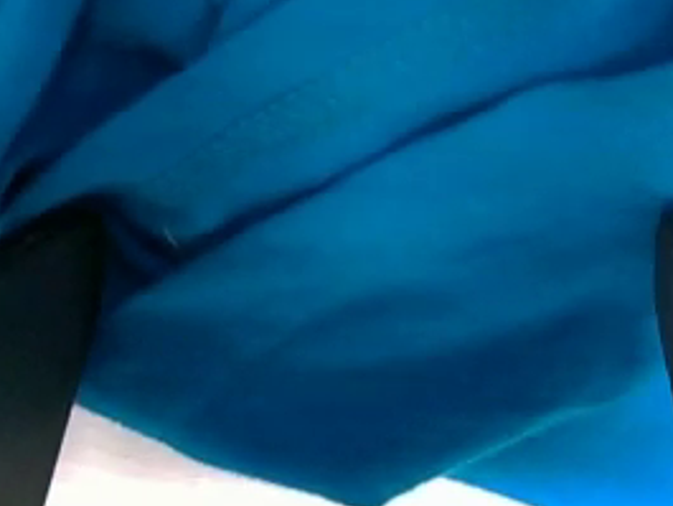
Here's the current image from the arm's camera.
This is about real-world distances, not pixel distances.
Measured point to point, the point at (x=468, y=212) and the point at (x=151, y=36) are 49 millimeters apart.
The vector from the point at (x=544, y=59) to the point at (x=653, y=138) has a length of 19 millimeters.
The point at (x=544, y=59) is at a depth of 128 millimeters.
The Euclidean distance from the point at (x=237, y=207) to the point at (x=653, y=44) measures 61 millimeters.
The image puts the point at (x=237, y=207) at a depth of 138 millimeters.
